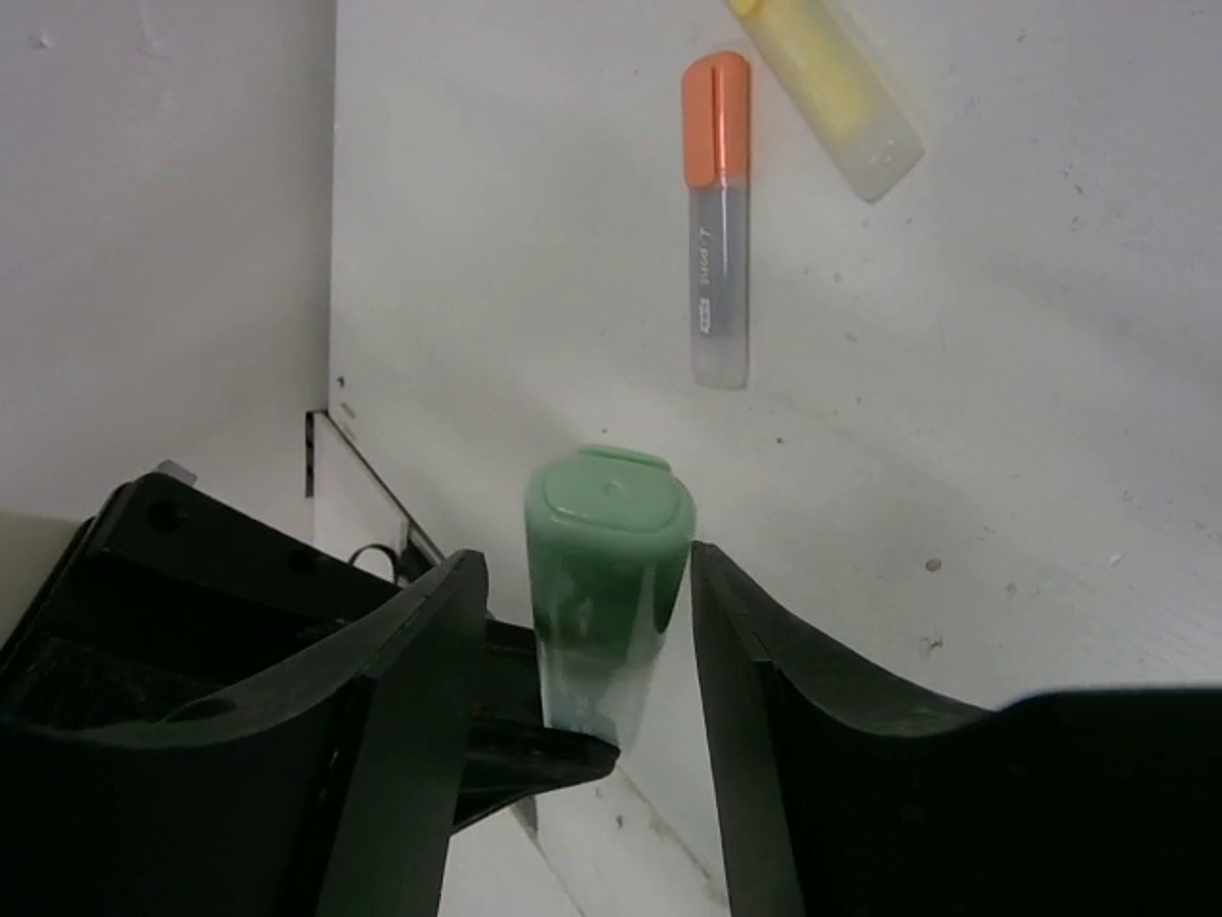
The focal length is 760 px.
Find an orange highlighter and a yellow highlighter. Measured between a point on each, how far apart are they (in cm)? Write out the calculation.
Orange highlighter: at (718, 77), depth ≈ 25.8 cm
Yellow highlighter: at (808, 48), depth ≈ 23.1 cm
Gap in the image plane ≈ 2.5 cm
Depth gap = 25.8 - 23.1 = 2.7 cm
Distance = sqrt(gap in the image plane^2 + depth gap^2) = sqrt(2.5^2 + 2.7^2) = 3.7 cm
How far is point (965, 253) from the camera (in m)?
0.214
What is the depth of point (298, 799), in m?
0.063
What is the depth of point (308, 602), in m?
0.179
